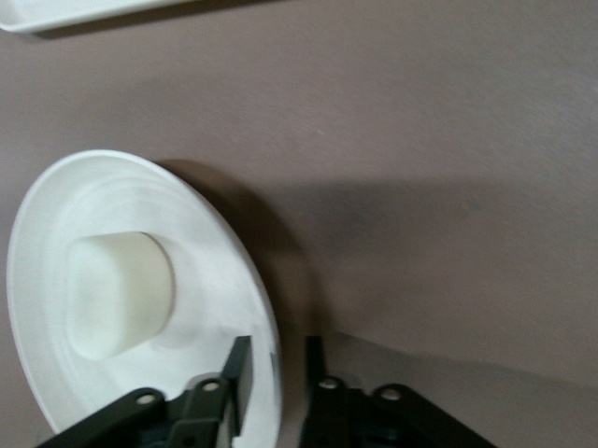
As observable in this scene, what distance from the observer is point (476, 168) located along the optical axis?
5.02 inches

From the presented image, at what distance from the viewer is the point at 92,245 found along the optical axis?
0.157 meters

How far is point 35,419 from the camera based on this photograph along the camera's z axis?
0.939 feet

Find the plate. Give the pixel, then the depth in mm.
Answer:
[140, 187], 177 mm

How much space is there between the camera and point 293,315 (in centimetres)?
16.8

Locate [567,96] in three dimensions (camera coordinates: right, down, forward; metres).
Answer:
(0.084, -0.041, 0.113)

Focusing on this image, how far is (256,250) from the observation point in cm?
17.2

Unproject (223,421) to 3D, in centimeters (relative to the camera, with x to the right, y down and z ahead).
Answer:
(-2.2, 5.5, 10.1)

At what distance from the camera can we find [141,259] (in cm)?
16.7

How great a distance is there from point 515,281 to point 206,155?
0.471ft

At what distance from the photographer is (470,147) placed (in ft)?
0.418

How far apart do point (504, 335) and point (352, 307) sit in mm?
58

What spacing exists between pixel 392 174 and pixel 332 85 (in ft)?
0.143

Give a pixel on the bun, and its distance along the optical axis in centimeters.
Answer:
(117, 294), 15.5 centimeters

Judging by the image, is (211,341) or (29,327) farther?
(29,327)

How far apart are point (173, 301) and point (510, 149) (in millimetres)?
162

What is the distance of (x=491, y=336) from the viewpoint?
0.133 m

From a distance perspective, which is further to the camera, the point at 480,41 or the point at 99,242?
the point at 99,242

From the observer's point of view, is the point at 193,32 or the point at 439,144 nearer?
the point at 439,144
